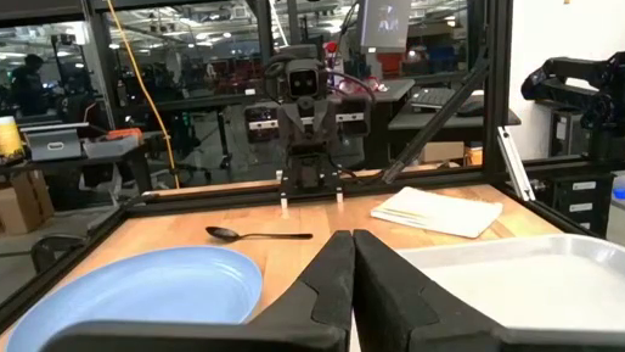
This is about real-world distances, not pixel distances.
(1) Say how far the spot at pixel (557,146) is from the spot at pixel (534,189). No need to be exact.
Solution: 270 centimetres.
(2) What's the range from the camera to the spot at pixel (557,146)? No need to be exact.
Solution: 304 centimetres.
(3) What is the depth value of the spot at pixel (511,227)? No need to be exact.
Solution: 61 centimetres.
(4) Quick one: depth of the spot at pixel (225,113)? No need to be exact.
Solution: 360 centimetres.
